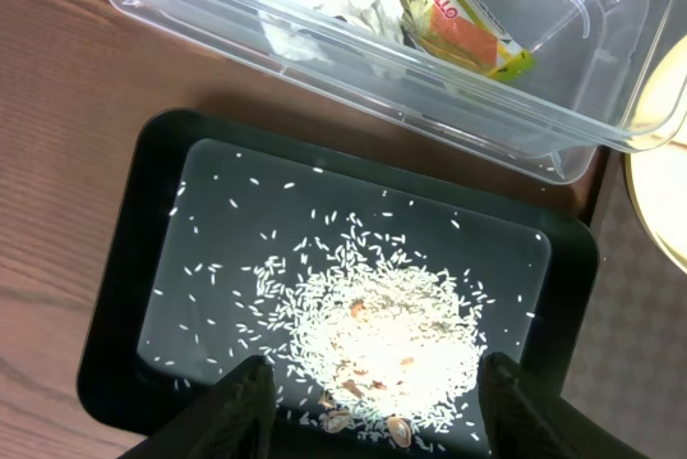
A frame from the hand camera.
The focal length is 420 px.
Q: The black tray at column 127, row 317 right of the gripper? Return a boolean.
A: False
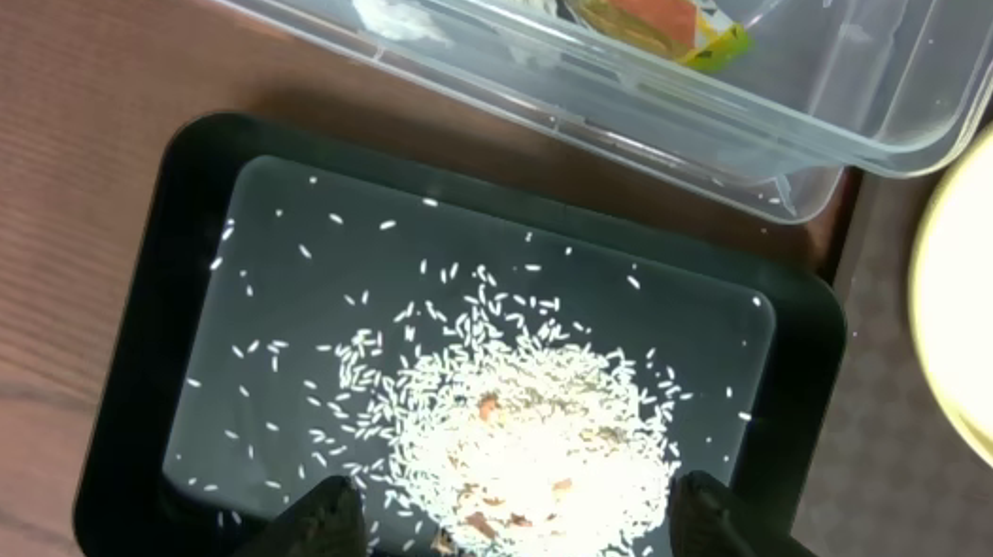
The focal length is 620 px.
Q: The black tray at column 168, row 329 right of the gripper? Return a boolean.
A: False
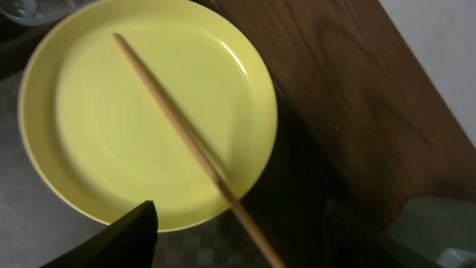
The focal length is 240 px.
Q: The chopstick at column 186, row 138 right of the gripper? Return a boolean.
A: False
